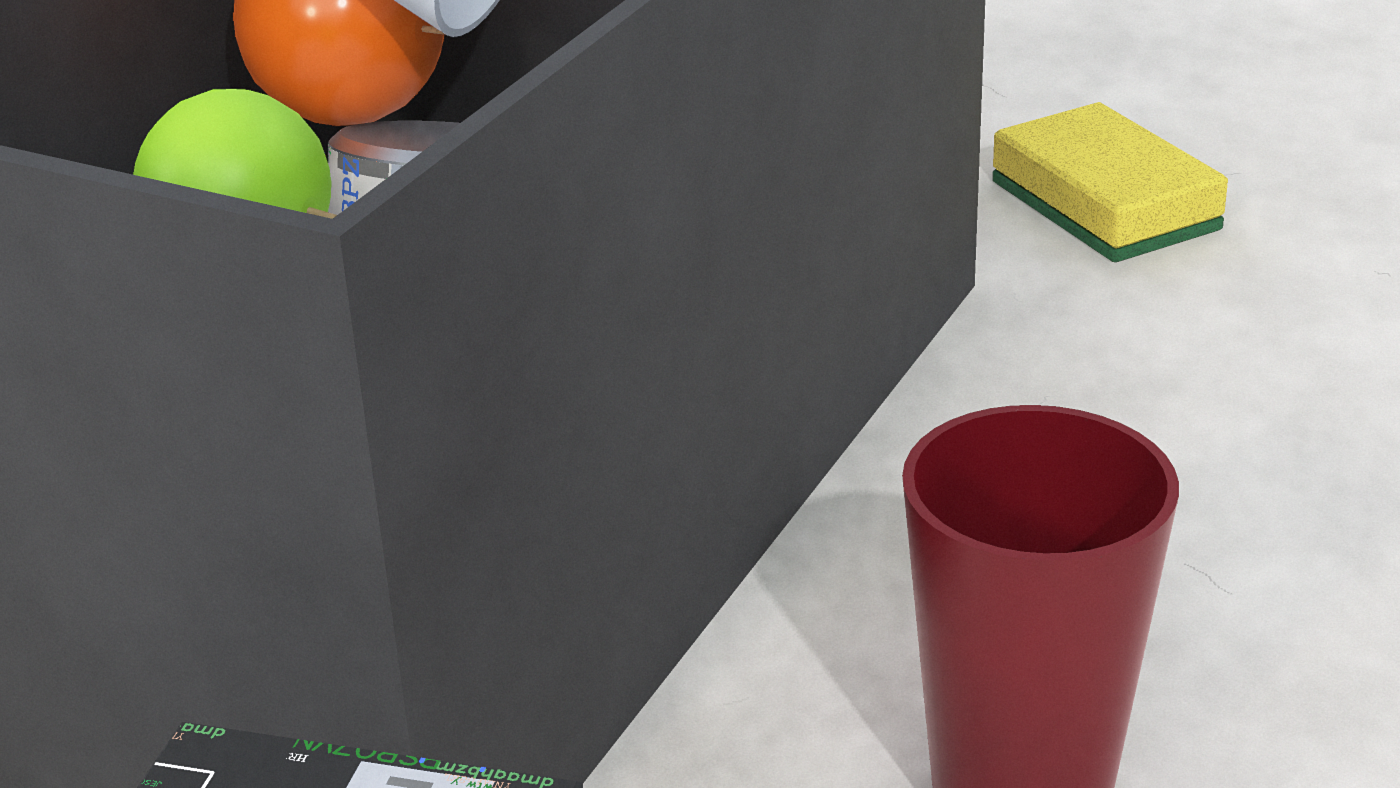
How far back from the lens is the cup near (x=1030, y=618)? (Unit: millimeters) 552 mm or so.
Depth to pixel (x=977, y=179), please. (Unit: millimeters) Roughly 856 mm from the viewpoint.
Need depth of the sponge near (x=1109, y=181) from the camera. (Unit: millimeters) I'd say 902 mm.
